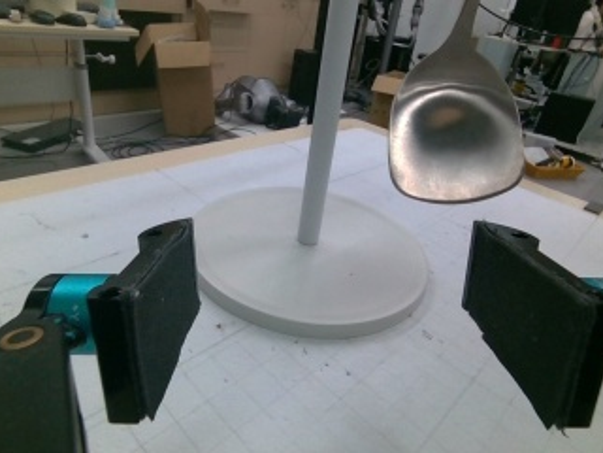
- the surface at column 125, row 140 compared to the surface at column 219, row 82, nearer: the surface at column 125, row 140
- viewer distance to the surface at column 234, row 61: 3.06 metres
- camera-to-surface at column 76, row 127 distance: 2.11 metres
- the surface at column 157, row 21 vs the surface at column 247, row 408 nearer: the surface at column 247, row 408
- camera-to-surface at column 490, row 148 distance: 0.20 metres
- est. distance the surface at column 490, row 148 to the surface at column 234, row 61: 3.16 metres
